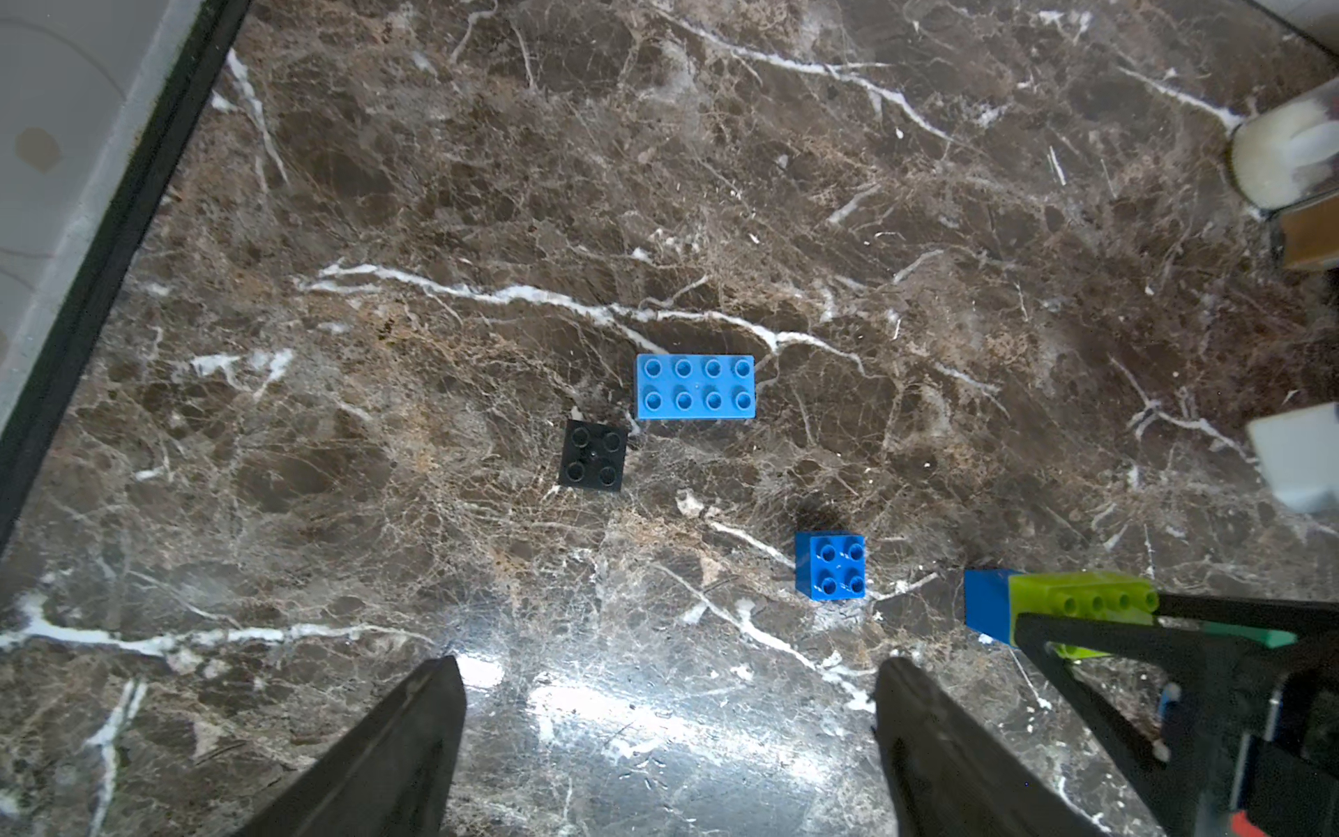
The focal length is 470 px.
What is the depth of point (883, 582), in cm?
27.9
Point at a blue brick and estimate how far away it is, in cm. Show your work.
Location: (685, 385)
Edge pixels: (637, 387), (754, 387)
Size in pixels = 754 - 637 = 117 px
True size ≈ 6.3 cm
Distance from the camera = focal length * true size / size in pixels = 470 * 6.3 / 117 = 25.3 cm
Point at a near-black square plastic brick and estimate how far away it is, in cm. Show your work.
Location: (593, 443)
Edge pixels: (588, 488), (598, 423)
Size in pixels = sqrt((598 - 588)^2 + (488 - 423)^2) = 66 px
True size ≈ 3.1 cm
Distance from the camera = focal length * true size / size in pixels = 470 * 3.1 / 66 = 22.1 cm
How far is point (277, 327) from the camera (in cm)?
23.5
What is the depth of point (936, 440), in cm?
29.1
